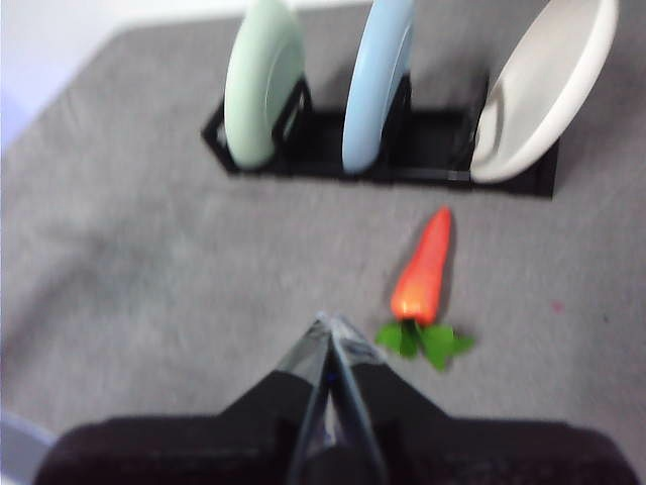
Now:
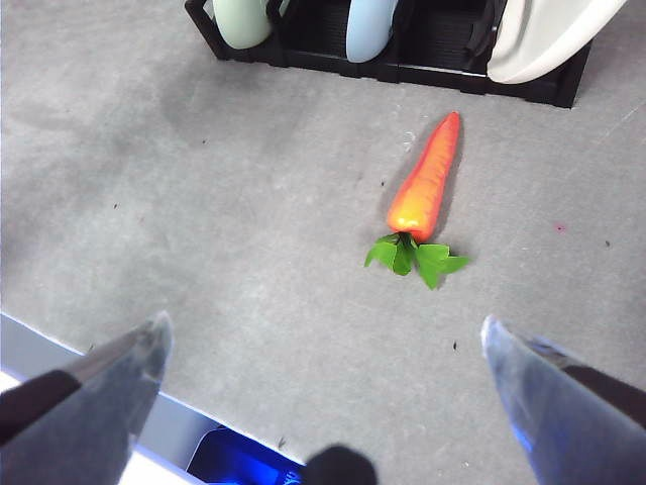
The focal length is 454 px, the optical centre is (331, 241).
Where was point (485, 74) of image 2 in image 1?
[468, 176]
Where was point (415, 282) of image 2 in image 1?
[423, 365]
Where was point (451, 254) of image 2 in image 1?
[456, 336]
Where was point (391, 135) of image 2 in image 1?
[389, 231]
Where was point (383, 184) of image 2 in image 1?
[384, 275]
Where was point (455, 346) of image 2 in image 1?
hidden
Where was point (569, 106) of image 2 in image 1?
[550, 197]
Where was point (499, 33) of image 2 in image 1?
[477, 140]
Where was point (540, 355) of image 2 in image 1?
on the gripper
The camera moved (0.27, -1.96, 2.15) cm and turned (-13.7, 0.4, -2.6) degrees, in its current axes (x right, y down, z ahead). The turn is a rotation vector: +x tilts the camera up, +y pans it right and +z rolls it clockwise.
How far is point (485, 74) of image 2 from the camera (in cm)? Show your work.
Same point in image 1: (468, 176)
Lens distortion: small
Corrected for the turn = (468, 176) rotated by (13.7, -0.4, 2.6) degrees = (479, 66)
Disparity in y = 66 − 74 = -8 px, too small to triangulate
Estimated depth ≈ 43.0 cm
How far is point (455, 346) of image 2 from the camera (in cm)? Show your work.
Same point in image 1: hidden, so can't triangulate
Estimated depth ≈ 37.2 cm
